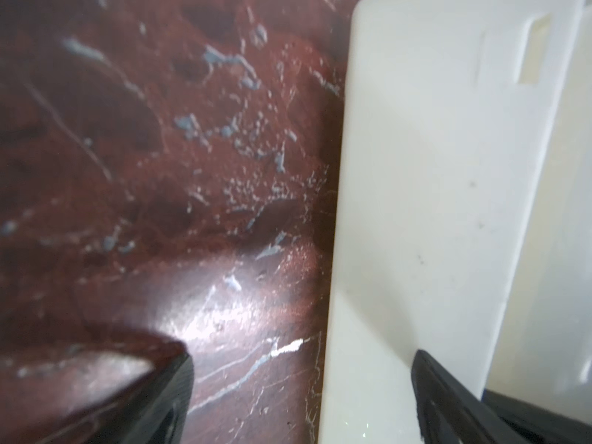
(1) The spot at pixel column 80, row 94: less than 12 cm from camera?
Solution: Yes
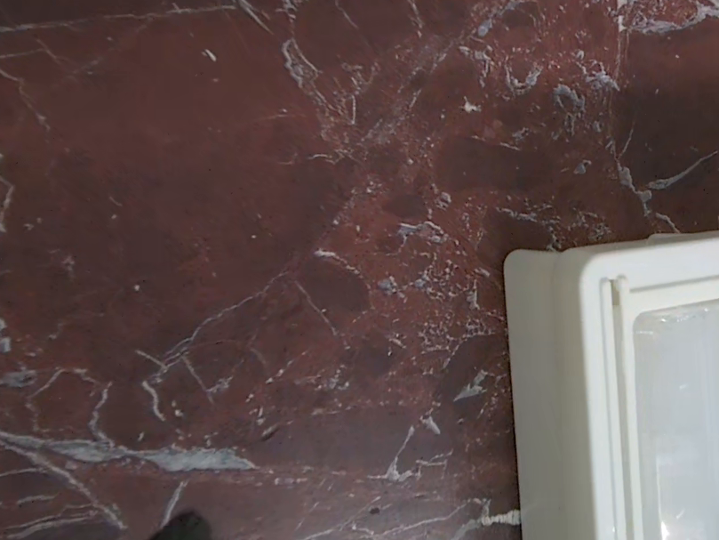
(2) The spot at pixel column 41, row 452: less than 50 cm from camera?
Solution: Yes
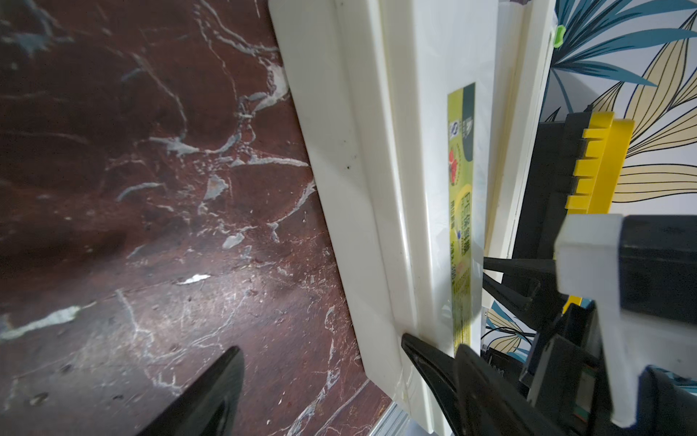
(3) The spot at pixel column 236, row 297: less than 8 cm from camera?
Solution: No
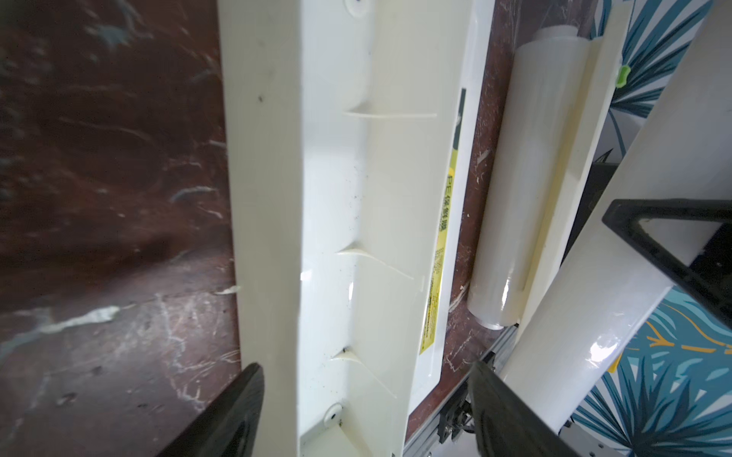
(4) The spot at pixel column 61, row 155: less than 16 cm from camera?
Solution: Yes
